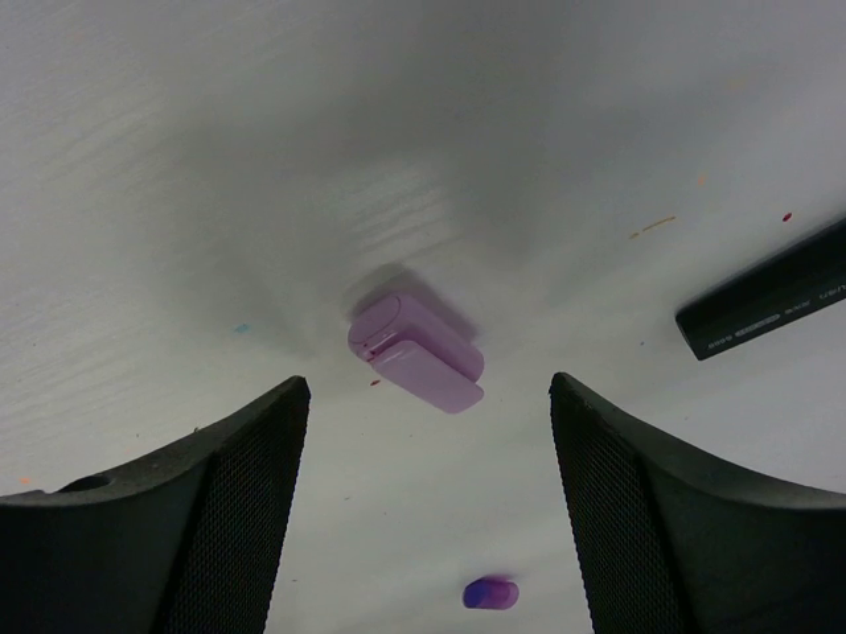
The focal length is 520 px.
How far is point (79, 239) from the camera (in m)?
0.115
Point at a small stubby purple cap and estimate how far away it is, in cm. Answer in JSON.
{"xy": [485, 593], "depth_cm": 34.7}
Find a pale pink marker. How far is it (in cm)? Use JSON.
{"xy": [398, 336], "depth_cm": 13.8}
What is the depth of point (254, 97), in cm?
10.0
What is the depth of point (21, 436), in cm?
15.8
